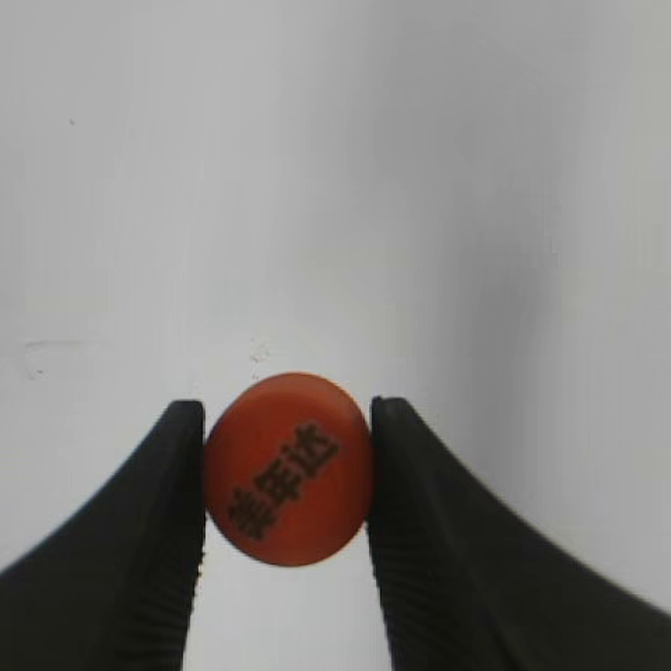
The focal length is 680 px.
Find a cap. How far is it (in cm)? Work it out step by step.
Position in the image: (290, 469)
Opposite edges: (287, 372), (287, 566)
Span in the image = 566 - 372 = 194 px
Actual span ≈ 3.1 cm
Depth = focal length * actual span / span in the image = 680 * 3.1 / 194 = 10.9 cm
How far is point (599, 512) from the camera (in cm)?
30.3
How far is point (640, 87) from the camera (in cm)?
29.9
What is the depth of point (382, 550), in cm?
10.6
